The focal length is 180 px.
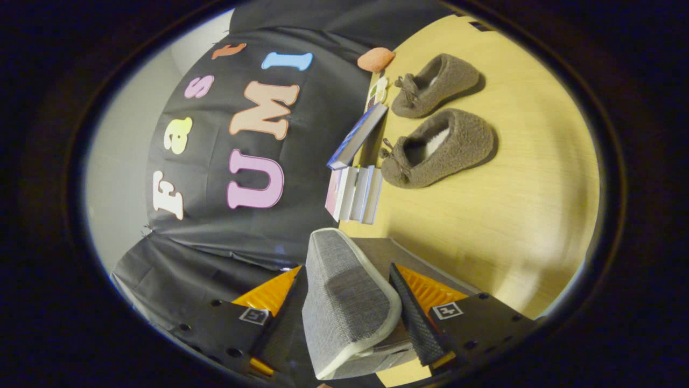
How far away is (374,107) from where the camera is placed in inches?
18.67

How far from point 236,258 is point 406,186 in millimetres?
1012

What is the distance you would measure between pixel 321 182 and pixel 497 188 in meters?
0.826

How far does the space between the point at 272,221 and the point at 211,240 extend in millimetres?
455

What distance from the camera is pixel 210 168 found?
0.738 meters

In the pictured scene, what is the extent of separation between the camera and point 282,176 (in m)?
0.854

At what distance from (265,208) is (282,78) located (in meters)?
0.840

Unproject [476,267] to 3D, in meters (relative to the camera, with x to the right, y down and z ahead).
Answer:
(0.157, 0.093, 0.160)

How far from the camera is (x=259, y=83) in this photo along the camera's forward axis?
0.673 metres

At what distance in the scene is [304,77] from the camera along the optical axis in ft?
2.367

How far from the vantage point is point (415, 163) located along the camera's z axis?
0.273 metres

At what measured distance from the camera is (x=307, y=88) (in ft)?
2.451

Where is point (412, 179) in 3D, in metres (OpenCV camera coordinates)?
(0.103, -0.040, 0.269)

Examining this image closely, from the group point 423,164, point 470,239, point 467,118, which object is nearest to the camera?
point 467,118

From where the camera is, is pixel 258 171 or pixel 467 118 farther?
pixel 258 171

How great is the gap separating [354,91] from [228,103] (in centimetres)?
71.9

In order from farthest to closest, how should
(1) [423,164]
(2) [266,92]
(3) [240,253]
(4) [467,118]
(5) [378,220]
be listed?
1. (3) [240,253]
2. (2) [266,92]
3. (5) [378,220]
4. (1) [423,164]
5. (4) [467,118]

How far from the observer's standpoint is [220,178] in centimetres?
77.0

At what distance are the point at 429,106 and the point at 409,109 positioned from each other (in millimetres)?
50

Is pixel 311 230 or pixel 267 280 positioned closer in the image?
pixel 267 280

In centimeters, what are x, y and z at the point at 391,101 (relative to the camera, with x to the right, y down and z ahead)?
(13.9, -37.3, 47.7)

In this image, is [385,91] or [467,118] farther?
[385,91]

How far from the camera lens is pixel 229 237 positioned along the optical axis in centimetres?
84.4
